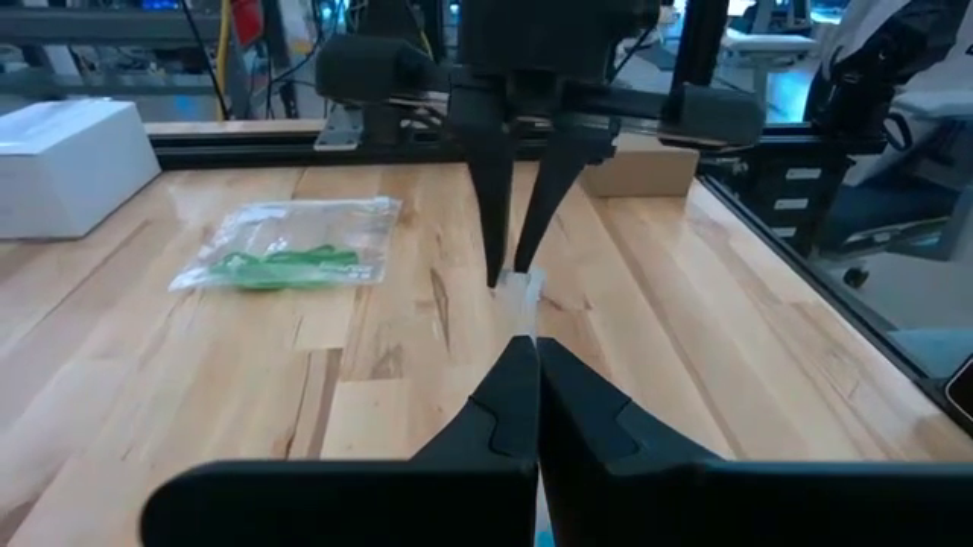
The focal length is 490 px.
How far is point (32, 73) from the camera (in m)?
2.395
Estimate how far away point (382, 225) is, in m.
0.467
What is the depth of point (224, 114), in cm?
97.4
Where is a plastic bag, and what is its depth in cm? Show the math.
Position in the image: (285, 243)
Endpoints: (201, 249), (387, 240)
Span in pixels = √((387 - 201)² + (249 - 240)²) = 186 px
Real span ≈ 16.2 cm
Depth = focal length · real span / span in pixels = 490 · 16.2 / 186 = 42.7 cm
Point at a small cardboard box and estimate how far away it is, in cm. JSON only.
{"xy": [79, 161], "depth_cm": 44.0}
